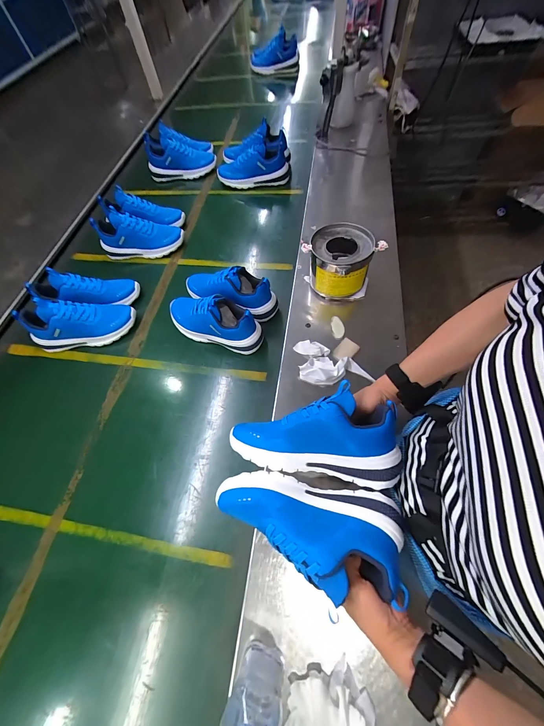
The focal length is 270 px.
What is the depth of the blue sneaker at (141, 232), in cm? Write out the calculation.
Edge pixels: (90, 219), (180, 246)
Actual size across the line of sight ≈ 27.5 cm
Size in pixels = √((180 − 90)² + (246 − 219)²) = 94 px
Distance from the camera = focal length × actual size / size in pixels = 270 × 27.5 / 94 = 79.0 cm
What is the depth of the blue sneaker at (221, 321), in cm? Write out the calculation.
Edge pixels: (169, 307), (262, 334)
Actual size across the line of sight ≈ 22.9 cm
Size in pixels = √((262 − 169)² + (334 − 307)²) = 97 px
Distance from the camera = focal length × actual size / size in pixels = 270 × 22.9 / 97 = 63.7 cm
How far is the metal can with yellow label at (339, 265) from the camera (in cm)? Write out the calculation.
Edge pixels: (341, 222), (341, 299)
Actual size across the line of sight ≈ 18.8 cm
Size in pixels = 299 − 222 = 77 px
Distance from the camera = focal length × actual size / size in pixels = 270 × 18.8 / 77 = 65.9 cm
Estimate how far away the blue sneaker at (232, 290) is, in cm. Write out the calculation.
Edge pixels: (188, 277), (277, 310)
Actual size across the line of sight ≈ 23.6 cm
Size in pixels = √((277 − 188)² + (310 − 277)²) = 95 px
Distance from the camera = focal length × actual size / size in pixels = 270 × 23.6 / 95 = 67.1 cm
